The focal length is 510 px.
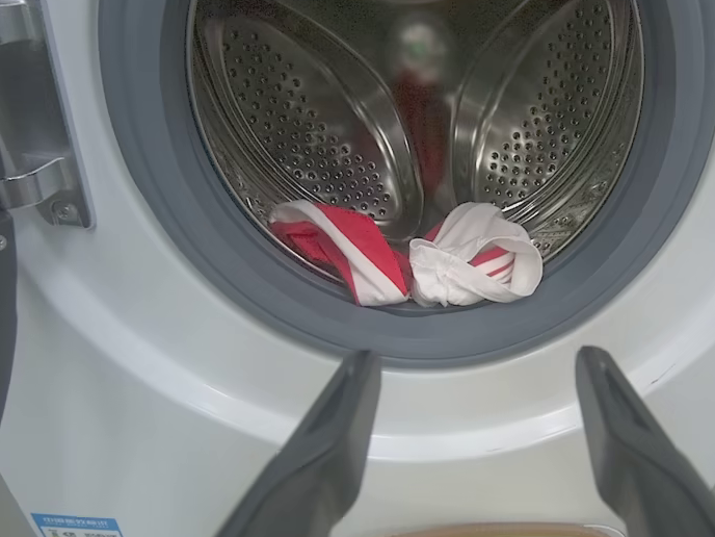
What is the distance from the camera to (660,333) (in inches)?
13.10

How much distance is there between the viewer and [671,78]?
25.2cm

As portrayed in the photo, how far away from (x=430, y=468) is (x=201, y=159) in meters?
0.282

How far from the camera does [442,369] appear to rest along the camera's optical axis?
377 mm

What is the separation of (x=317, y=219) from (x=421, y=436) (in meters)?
0.190

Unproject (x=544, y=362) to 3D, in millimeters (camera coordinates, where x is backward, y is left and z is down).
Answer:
(-362, -138, 71)

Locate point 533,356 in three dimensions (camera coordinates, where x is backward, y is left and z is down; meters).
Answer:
(-0.361, -0.129, 0.066)

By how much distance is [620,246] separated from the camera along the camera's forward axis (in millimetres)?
306

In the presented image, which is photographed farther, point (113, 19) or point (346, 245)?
point (346, 245)

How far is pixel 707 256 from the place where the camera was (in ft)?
0.983

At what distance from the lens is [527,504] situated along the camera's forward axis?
0.424m

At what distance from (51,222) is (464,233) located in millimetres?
272

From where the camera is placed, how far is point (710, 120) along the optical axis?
255mm

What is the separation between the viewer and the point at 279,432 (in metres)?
0.402

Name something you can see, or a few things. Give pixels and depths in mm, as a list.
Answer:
- metal hinge (18,83): 279 mm

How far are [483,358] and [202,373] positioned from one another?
0.201 m

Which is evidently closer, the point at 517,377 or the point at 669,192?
the point at 669,192

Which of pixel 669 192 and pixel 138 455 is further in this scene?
pixel 138 455
